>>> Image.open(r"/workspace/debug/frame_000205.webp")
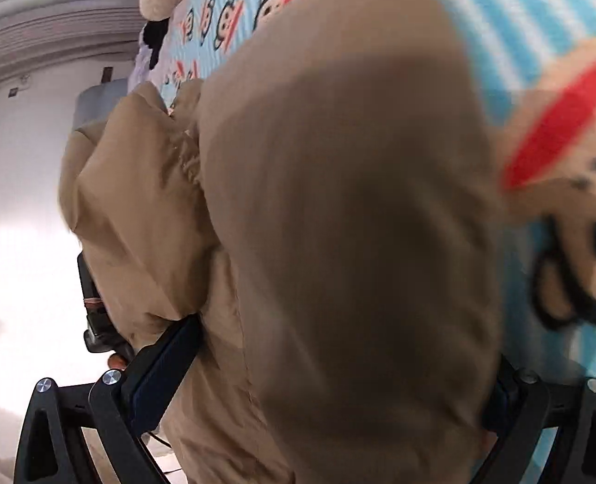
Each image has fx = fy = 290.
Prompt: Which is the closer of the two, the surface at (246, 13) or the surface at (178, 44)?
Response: The surface at (246, 13) is nearer the lens.

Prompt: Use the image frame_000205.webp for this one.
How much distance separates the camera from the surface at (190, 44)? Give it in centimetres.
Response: Close to 33.2 cm.

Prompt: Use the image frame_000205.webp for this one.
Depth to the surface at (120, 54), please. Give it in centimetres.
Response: 161.8 cm.

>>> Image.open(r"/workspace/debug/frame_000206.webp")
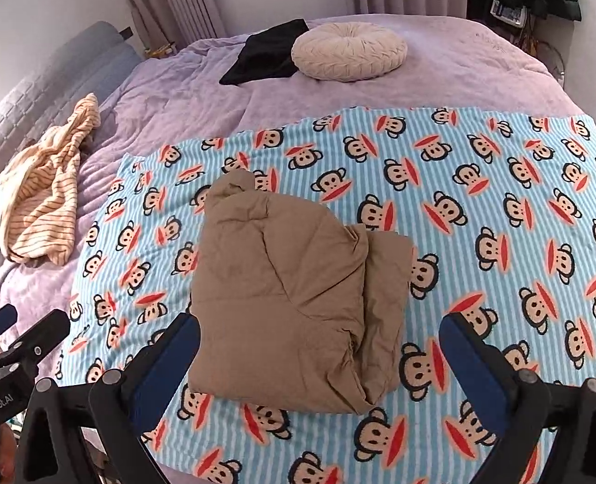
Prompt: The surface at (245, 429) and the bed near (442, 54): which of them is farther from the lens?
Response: The bed near (442, 54).

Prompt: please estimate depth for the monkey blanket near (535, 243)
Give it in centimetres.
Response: Depth: 38.2 cm.

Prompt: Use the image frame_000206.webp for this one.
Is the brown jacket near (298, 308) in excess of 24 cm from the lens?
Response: Yes.

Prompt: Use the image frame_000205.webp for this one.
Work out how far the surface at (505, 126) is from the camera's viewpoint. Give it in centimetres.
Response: Maybe 6.0 cm.

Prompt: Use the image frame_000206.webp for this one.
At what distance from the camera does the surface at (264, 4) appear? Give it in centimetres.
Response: About 140.6 cm from the camera.

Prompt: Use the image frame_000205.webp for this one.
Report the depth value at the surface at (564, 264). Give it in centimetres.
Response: Roughly 5.1 cm from the viewpoint.

